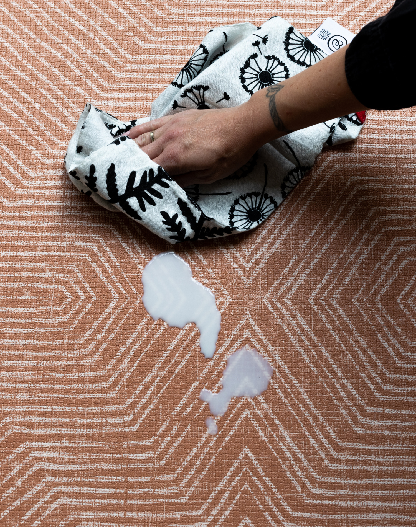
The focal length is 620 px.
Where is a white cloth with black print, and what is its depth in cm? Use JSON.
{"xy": [206, 88], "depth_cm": 71.2}
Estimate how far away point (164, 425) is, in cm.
69.9
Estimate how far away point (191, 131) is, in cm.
68.0
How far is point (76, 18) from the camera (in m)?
0.752
